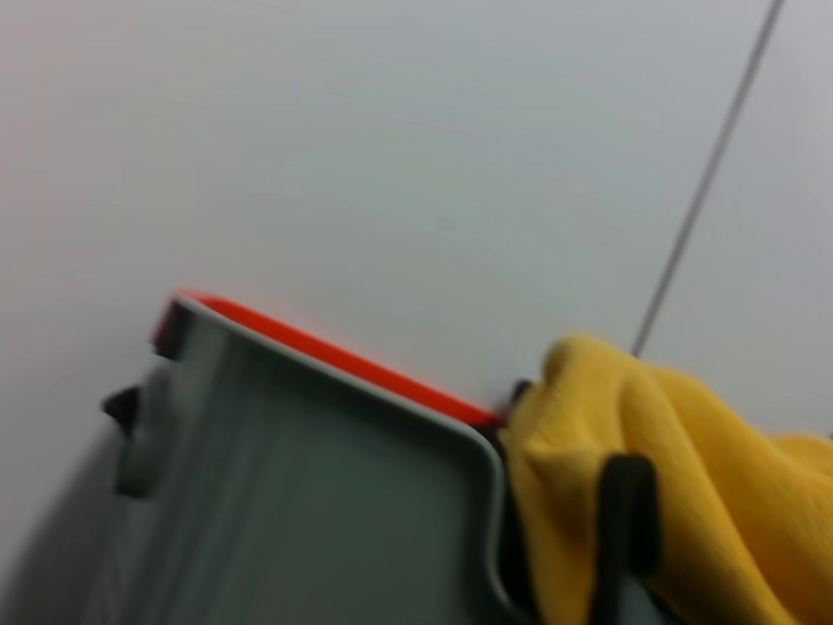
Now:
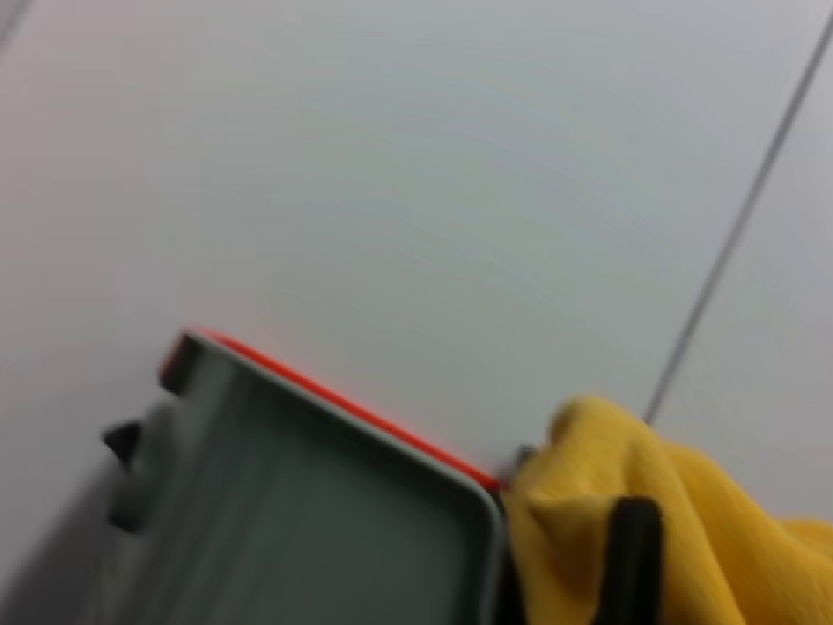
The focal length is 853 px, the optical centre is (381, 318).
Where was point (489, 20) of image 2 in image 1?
out of view
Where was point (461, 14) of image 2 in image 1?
out of view
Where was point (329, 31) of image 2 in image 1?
out of view
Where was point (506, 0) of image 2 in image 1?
out of view
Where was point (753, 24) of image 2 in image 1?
out of view
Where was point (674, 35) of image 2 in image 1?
out of view
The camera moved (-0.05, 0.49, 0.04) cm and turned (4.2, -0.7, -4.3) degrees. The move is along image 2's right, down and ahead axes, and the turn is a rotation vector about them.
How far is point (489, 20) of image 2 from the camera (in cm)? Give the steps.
Same point in image 1: out of view, so can't triangulate
Depth ≈ 41.2 cm
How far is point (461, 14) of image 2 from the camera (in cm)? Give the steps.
Same point in image 1: out of view, so can't triangulate
Depth ≈ 40.9 cm
